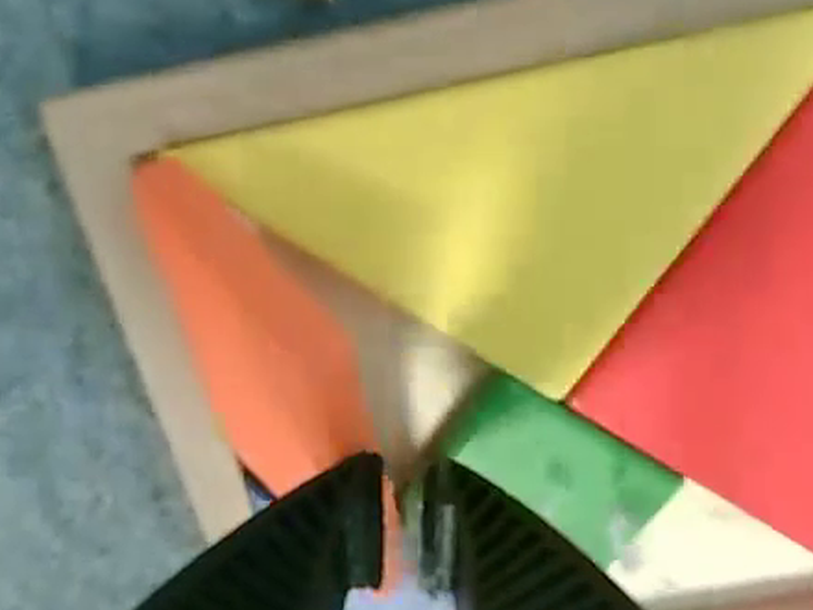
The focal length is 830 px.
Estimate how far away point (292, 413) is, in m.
0.13
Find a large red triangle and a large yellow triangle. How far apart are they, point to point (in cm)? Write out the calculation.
Large red triangle: pixel (769, 361), depth ~ 12.5 cm
Large yellow triangle: pixel (531, 202), depth ~ 11.7 cm
Gap in the image plane ~ 4.3 cm
Depth gap = 12.5 - 11.7 = 0.8 cm
Total distance = sqrt(gap in the image plane**2 + depth gap**2) = sqrt(4.3**2 + 0.8**2) = 4.4 cm
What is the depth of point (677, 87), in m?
0.11
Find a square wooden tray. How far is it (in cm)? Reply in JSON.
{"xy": [104, 270], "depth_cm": 12.3}
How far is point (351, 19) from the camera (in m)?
0.12
